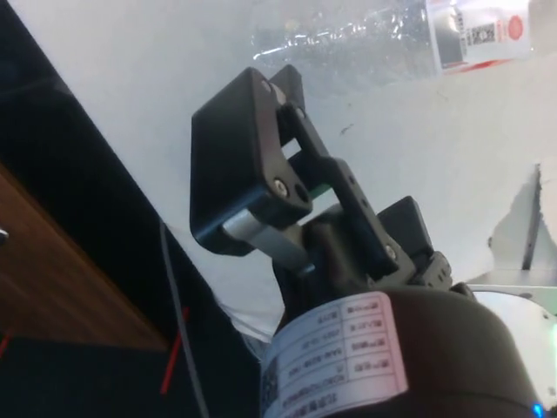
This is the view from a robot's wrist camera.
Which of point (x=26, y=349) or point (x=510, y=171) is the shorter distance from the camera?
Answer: Point (x=510, y=171)
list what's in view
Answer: black gripper, clear plastic bottle, white surface, grey cable, brown wooden panel
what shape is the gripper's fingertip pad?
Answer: It's a blocky, roughly rectangular shape with rounded corners.
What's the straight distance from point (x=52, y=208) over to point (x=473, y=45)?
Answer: 64.4 centimetres
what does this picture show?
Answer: A black robot gripper with a printed label is seen over a white surface, with a clear plastic item lying near the top and a dark floor area to the left.
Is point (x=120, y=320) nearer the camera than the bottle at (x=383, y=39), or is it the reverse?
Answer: The bottle at (x=383, y=39)
